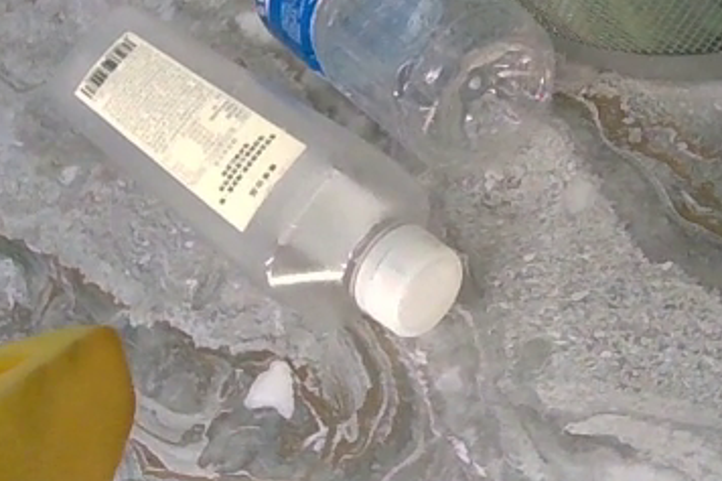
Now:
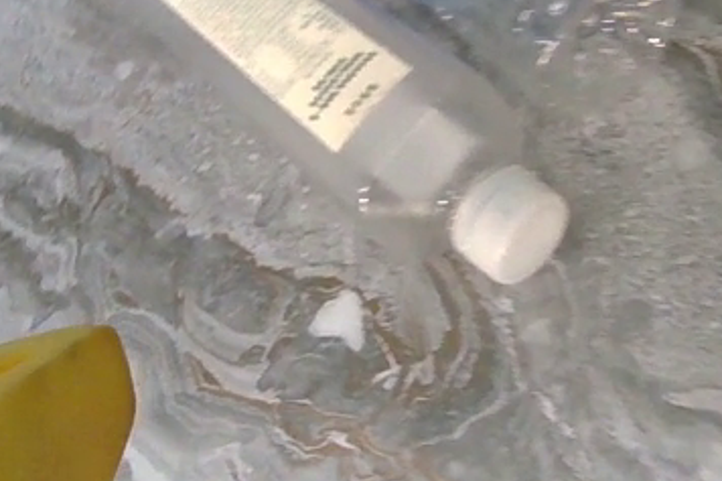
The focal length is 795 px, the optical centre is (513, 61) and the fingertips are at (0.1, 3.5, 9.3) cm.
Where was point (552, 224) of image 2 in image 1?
[448, 276]
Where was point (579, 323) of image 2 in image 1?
[486, 367]
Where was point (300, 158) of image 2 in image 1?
[216, 240]
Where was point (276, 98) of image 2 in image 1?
[190, 186]
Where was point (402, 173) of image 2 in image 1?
[302, 244]
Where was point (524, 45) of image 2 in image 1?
[409, 113]
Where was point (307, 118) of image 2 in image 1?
[217, 202]
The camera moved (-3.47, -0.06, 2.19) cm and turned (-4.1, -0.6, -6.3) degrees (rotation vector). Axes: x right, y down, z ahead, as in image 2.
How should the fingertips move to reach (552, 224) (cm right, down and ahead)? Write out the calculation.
Same point in image 1: (448, 276)
Lens distortion: small
Without the rotation = (448, 276) rotated by (4.1, 0.6, 6.3) degrees = (438, 208)
Disparity in x = 438 - 552 = -114 px
Pixels from centre = 438 - 513 = -75 px
Depth = (focal length × move right - pixels from centre × move ahead) / disparity = (795 × (-3.47) - (-75) × 2.19) / (-114) = (-2758.65 - (-164.25)) / (-114) = -2594.4 / (-114) = 22.8 cm
Right of the camera = (x - centre x) × depth / focal length = (552 - 513) × 22.8 / 795 = 1.1 cm
Down from the camera = (y - centre y) × depth / focal length = (224 - 61) × 22.8 / 795 = 4.7 cm
Offset = (right, down, depth) - fingertips = (1.1, 4.7, 22.8) - (0.1, 3.5, 9.3) = (1.0, 1.2, 13.5) cm
Between the fingers? no
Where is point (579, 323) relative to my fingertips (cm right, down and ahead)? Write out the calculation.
Same point in image 1: (486, 367)
Lens distortion: small
Without the rotation = (486, 367) rotated by (4.1, 0.6, 6.3) degrees = (465, 299)
Disparity in x = 465 - 579 = -114 px
Pixels from centre = 465 - 513 = -48 px
Depth = (focal length × move right - pixels from centre × move ahead) / disparity = (795 × (-3.47) - (-48) × 2.19) / (-114) = (-2758.65 - (-105.12)) / (-114) = -2653.53 / (-114) = 23.3 cm
Right of the camera = (x - centre x) × depth / focal length = (579 - 513) × 23.3 / 795 = 1.9 cm
Down from the camera = (y - centre y) × depth / focal length = (323 - 61) × 23.3 / 795 = 7.7 cm
Offset = (right, down, depth) - fingertips = (1.9, 7.7, 23.3) - (0.1, 3.5, 9.3) = (1.8, 4.2, 14.0) cm
Between the fingers? no
